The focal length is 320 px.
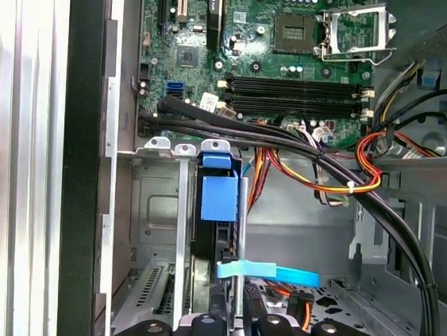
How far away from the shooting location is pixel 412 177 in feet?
0.870

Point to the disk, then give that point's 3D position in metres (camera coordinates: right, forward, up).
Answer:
(218,216), at (-0.003, 0.185, -0.029)

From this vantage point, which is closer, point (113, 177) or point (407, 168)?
point (113, 177)

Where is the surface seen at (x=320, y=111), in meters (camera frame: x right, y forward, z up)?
(0.100, 0.327, 0.058)

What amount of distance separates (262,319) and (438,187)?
0.196m

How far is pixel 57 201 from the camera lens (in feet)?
1.092

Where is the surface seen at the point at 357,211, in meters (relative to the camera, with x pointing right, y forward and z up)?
(0.125, 0.293, -0.041)

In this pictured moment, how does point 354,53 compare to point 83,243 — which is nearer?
point 83,243

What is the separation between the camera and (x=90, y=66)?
0.164 meters

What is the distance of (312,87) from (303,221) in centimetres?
14.5

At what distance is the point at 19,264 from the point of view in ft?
1.088

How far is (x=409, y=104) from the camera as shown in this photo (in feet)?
1.056

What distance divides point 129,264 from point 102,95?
197 mm

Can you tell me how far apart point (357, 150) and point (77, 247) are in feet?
0.838

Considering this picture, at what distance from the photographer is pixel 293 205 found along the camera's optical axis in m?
0.349

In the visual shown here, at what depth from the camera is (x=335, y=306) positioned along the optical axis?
0.957 feet

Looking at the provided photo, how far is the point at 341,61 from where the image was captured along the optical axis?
0.335 metres

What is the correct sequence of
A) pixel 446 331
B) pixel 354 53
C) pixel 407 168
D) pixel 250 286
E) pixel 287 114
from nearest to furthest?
pixel 250 286 < pixel 446 331 < pixel 407 168 < pixel 287 114 < pixel 354 53
